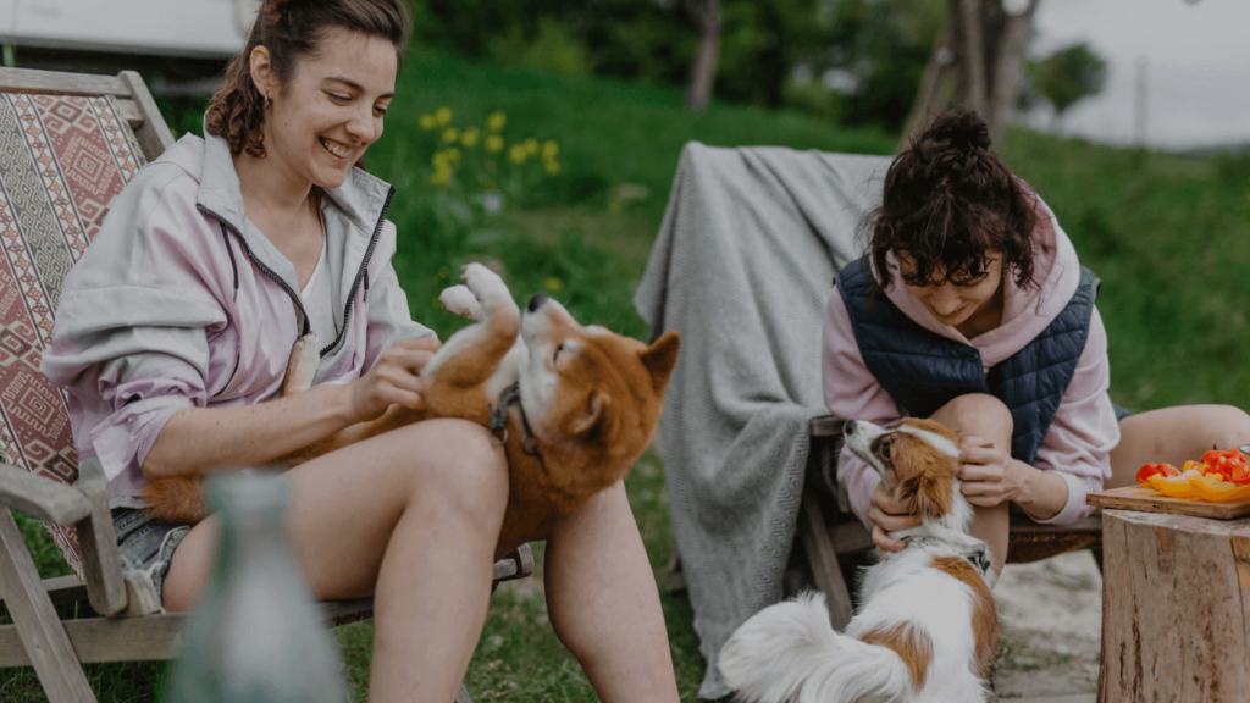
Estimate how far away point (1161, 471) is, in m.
1.783
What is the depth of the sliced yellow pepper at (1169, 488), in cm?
163.3
